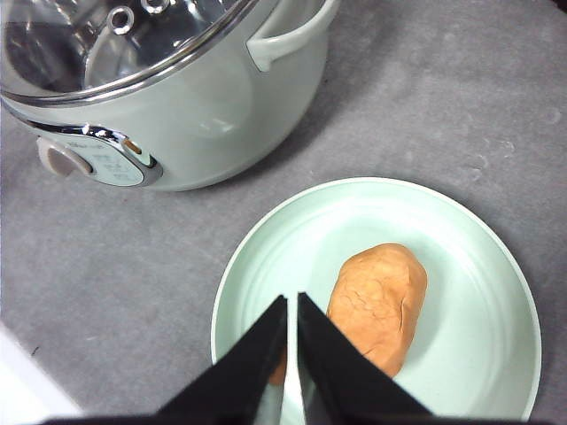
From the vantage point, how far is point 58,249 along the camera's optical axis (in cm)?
35.9

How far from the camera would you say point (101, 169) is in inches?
11.07

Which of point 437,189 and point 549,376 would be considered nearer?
point 549,376

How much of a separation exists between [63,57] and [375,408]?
15.05 inches

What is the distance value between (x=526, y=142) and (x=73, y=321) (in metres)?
0.377

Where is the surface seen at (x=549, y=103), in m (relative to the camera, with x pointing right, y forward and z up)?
(0.194, 0.301, 0.081)

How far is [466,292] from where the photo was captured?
0.262 m

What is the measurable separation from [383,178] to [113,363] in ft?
0.802

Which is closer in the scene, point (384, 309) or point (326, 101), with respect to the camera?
point (384, 309)

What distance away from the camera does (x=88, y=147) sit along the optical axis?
0.257 m

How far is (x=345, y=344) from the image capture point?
0.301ft

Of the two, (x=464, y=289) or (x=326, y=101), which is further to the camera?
(x=326, y=101)

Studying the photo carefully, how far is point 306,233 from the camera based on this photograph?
0.301m

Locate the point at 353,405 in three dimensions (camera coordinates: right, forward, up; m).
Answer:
(0.011, 0.069, -0.033)

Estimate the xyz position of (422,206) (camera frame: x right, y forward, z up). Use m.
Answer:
(0.091, 0.279, 0.003)

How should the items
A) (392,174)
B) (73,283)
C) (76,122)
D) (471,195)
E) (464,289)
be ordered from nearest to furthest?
1. (76,122)
2. (464,289)
3. (471,195)
4. (392,174)
5. (73,283)

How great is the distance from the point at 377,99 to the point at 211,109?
15.5 cm

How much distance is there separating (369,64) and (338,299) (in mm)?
223

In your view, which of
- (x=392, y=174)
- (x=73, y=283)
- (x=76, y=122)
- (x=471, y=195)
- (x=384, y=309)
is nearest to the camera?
(x=384, y=309)

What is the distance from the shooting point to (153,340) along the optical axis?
0.305 m

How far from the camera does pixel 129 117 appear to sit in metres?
0.237

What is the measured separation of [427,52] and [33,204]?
388 millimetres

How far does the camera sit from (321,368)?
3.19 inches
